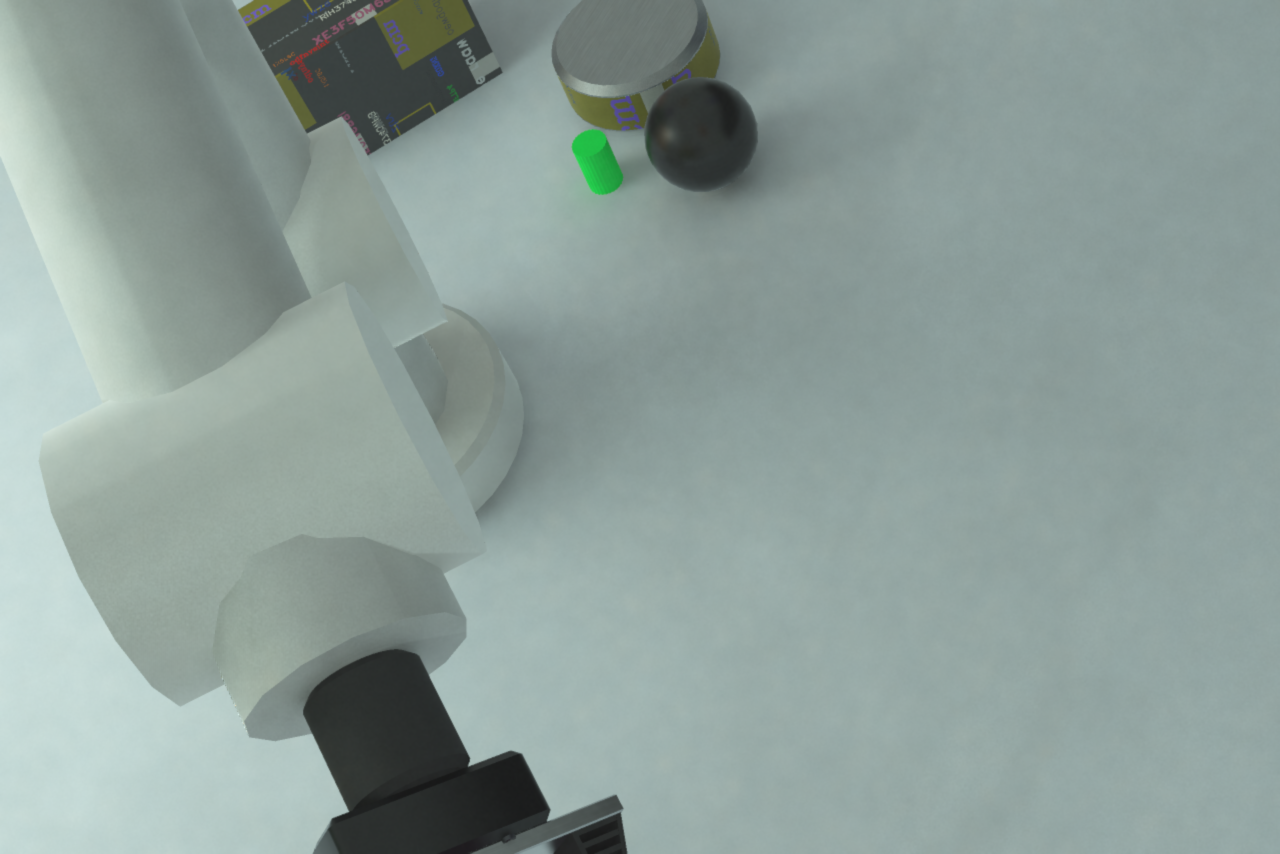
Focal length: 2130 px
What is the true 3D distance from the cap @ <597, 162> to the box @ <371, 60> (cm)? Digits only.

14.1

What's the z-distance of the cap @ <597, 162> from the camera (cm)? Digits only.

107.7

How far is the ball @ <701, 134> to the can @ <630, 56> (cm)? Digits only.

8.8

